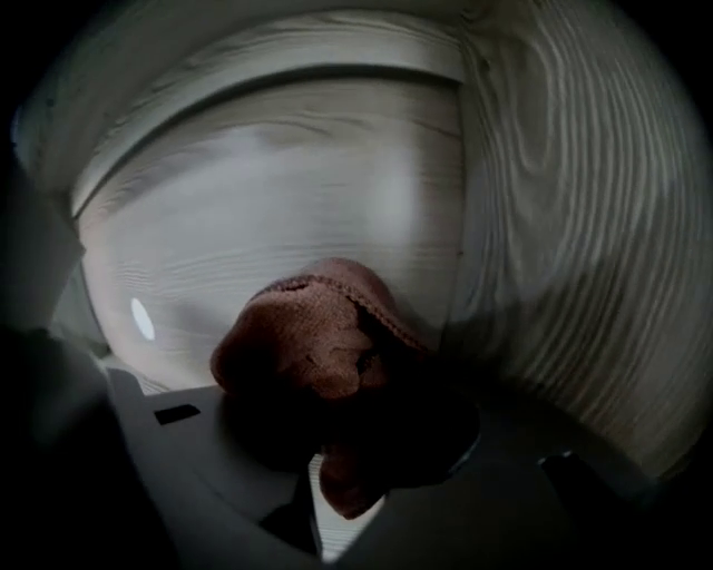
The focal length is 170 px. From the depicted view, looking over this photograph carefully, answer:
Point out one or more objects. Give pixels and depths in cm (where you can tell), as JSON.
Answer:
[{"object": "bunched reddish-brown cloth", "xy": [318, 340]}, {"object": "back panel", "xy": [279, 200], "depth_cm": 7.7}]

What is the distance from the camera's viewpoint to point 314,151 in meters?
0.070

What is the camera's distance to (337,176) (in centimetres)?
7.4

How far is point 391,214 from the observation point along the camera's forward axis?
81 millimetres

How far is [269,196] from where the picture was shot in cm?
7.6

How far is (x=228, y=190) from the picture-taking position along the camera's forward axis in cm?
7.4

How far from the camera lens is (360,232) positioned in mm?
84

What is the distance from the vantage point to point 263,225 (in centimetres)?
8.1

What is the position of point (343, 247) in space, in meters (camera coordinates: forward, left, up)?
(0.086, 0.008, 0.018)

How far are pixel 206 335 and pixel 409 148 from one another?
185 mm

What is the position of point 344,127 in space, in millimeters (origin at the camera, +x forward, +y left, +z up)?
(66, 7, 77)

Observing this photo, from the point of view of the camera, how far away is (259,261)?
0.087 m

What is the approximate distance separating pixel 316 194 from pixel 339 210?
0.014 m

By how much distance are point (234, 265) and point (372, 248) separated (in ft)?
0.269

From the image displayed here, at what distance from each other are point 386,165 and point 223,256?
10.5 centimetres
